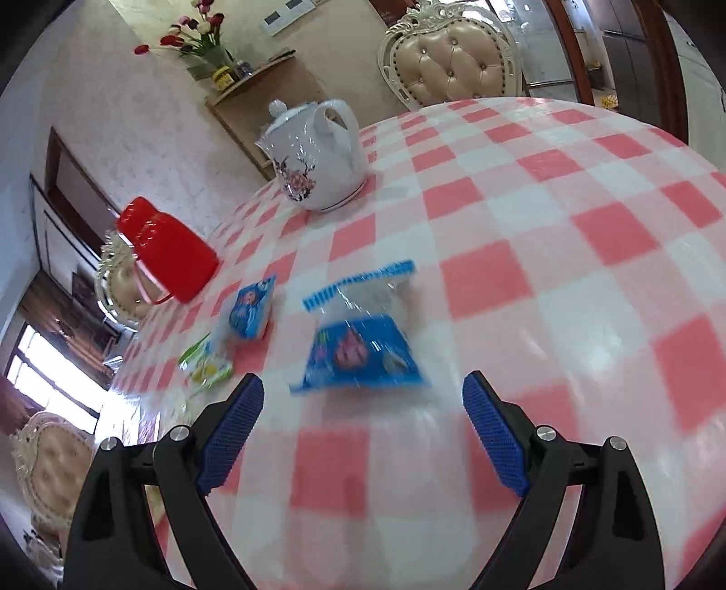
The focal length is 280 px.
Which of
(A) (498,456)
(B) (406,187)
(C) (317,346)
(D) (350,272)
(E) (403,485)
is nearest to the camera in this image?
(A) (498,456)

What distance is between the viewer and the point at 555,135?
0.226 meters

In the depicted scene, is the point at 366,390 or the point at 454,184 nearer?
the point at 366,390

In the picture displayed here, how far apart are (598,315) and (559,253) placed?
0.053 meters

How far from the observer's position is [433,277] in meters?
0.196

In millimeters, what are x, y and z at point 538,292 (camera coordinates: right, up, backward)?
(105, 5, -144)

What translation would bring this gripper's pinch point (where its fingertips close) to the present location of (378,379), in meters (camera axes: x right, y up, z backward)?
(0.006, -0.005, -0.012)

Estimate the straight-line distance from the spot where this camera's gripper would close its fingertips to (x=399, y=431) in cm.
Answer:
4.0

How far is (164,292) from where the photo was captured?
18.38 inches

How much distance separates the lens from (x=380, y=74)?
0.899 meters

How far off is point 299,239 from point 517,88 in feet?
3.141

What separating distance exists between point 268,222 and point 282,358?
1.139 feet

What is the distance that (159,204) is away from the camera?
1.133 meters

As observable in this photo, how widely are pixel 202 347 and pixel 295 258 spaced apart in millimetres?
152

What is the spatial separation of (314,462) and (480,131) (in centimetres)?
42.1

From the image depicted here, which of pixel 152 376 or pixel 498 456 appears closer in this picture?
pixel 498 456

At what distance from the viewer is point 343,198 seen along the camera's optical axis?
34.8cm

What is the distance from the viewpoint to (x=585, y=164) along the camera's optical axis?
179mm

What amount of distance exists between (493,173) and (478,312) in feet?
0.556

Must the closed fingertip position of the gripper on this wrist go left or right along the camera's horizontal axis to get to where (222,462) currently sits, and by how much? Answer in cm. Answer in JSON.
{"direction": "left", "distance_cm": 4.7}

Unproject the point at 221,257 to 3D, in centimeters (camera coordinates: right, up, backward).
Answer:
(-30.4, 9.1, -53.5)

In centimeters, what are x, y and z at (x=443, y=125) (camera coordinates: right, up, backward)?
(13.5, 29.5, -38.8)

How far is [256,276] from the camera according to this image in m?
0.363

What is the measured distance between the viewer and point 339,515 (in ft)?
0.393

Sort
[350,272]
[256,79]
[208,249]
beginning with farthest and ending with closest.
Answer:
[256,79]
[208,249]
[350,272]

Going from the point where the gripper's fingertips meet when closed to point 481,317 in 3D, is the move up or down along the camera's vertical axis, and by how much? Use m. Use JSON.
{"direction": "up", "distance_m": 0.027}
